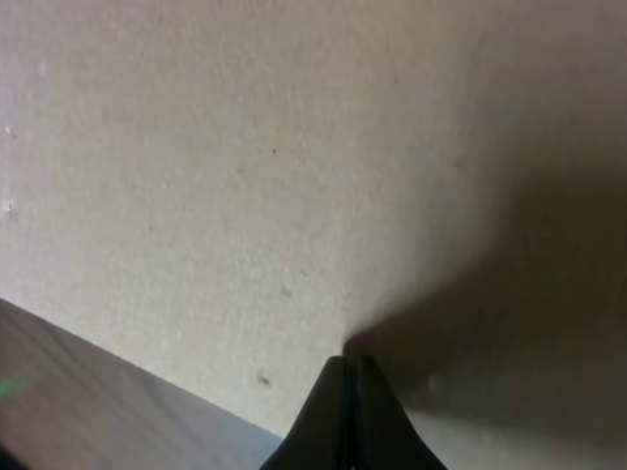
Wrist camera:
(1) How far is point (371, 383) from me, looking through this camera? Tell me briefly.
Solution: About 7.9 cm from the camera.
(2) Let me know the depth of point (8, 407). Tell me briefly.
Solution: 32.1 cm, roughly.
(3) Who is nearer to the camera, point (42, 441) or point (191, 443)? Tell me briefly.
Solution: Point (191, 443) is closest.
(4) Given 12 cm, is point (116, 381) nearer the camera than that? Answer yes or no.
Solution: no
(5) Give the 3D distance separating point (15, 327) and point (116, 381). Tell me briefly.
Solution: My estimate is 8.7 cm.
